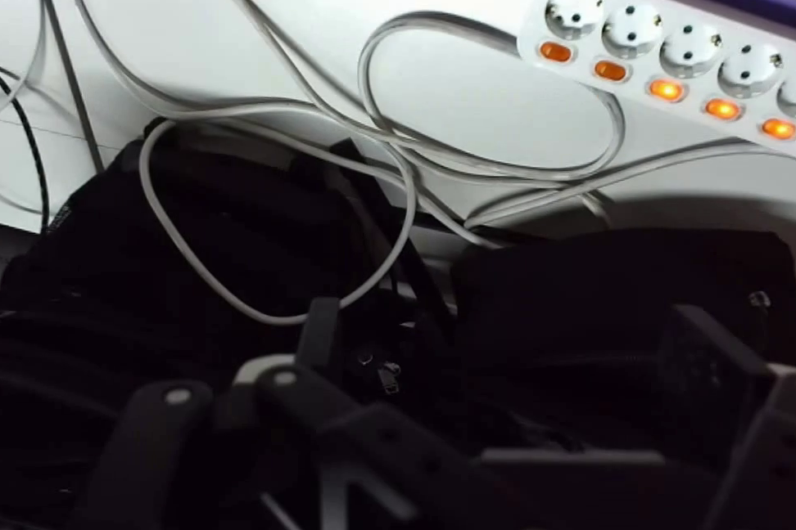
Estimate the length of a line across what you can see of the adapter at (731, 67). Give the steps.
Real size ≈ 7.5 cm
Edge pixels: (710, 128), (747, 23)
Apparent size = √((747 − 710)² + (128 − 23)²) = 111 px
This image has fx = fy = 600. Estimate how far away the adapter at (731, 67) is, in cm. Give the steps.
Distance = focal length × real size ÷ apparent size = 600 × 7.5 ÷ 111 = 40.5 cm
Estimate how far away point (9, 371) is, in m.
0.427
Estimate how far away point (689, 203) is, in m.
0.525
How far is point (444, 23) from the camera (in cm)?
47.8
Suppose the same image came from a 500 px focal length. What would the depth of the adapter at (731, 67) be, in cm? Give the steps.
Distance = focal length × real size ÷ apparent size = 500 × 7.5 ÷ 111 = 33.8 cm
